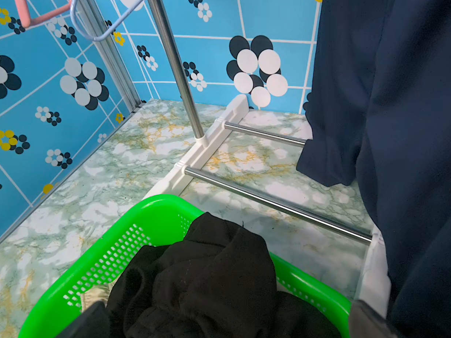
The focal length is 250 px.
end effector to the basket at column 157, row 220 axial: 27.9 centimeters.
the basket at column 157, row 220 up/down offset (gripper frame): Down by 16.6 centimeters.
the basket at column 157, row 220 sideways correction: Left by 11.2 centimeters.
